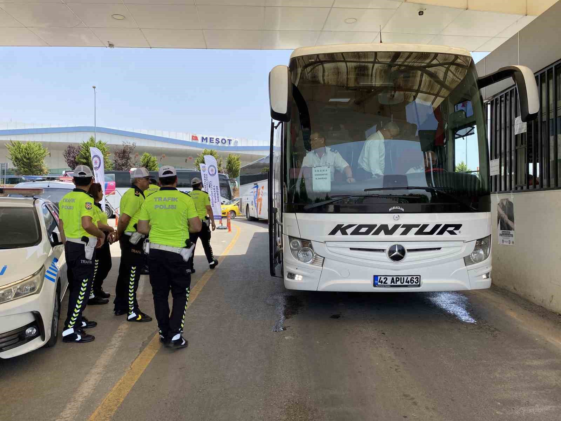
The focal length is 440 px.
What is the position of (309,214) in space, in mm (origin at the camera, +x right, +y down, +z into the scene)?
(339, 51, 5055)

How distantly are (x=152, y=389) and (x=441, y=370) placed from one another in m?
2.53

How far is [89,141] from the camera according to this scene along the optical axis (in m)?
53.8

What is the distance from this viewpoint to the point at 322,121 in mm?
5262

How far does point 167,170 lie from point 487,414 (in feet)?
11.9

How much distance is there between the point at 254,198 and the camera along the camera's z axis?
26250 mm

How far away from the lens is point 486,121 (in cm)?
543

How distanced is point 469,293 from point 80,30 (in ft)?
33.5

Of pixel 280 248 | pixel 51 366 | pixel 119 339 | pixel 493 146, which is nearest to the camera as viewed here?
pixel 51 366

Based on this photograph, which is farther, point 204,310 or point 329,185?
point 204,310

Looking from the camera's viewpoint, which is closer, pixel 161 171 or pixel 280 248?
pixel 161 171

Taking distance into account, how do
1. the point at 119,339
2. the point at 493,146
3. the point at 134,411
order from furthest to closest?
the point at 493,146, the point at 119,339, the point at 134,411

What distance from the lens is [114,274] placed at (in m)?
8.94

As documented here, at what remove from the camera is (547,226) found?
5.93 meters

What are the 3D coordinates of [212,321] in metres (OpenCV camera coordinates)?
(-0.87, 1.41, 5.54)

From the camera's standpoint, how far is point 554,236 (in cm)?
579

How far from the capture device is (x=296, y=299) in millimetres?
6652

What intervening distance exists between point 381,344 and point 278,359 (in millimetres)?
1148

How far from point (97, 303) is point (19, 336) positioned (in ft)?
8.75

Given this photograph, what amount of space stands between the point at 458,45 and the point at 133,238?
10704 millimetres

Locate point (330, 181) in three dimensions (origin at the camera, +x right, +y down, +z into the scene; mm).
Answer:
(583, -333, 5086)

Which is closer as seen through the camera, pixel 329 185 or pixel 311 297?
pixel 329 185

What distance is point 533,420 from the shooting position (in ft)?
10.0
